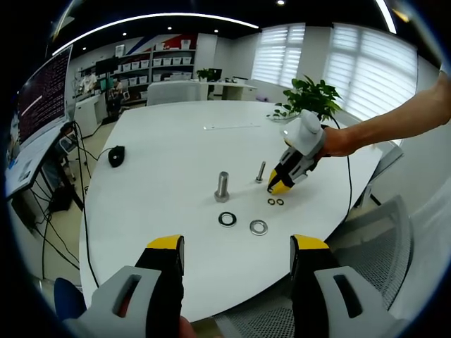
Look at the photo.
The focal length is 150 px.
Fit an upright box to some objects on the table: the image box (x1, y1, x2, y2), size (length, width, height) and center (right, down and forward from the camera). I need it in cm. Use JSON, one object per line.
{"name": "silver metal bolt", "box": [214, 171, 229, 203], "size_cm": [2.8, 1.7, 6.7], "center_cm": [-0.6, 4.1, 30.5]}

